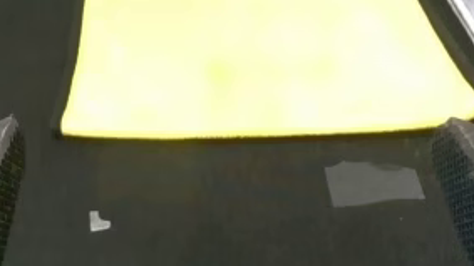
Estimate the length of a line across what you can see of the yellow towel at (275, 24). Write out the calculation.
Real size ≈ 28.1 cm
Endpoints: (82, 24), (429, 24)
Size in the image = 429 - 82 = 347 px
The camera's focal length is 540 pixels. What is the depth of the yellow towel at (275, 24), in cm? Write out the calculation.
Depth = focal length · real size / size in the image = 540 · 28.1 / 347 = 43.7 cm
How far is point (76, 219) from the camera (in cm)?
33.1
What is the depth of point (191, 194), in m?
0.339
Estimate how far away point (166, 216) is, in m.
0.330
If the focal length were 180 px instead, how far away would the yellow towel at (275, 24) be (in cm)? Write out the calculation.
Depth = focal length · real size / size in the image = 180 · 28.1 / 347 = 14.6 cm
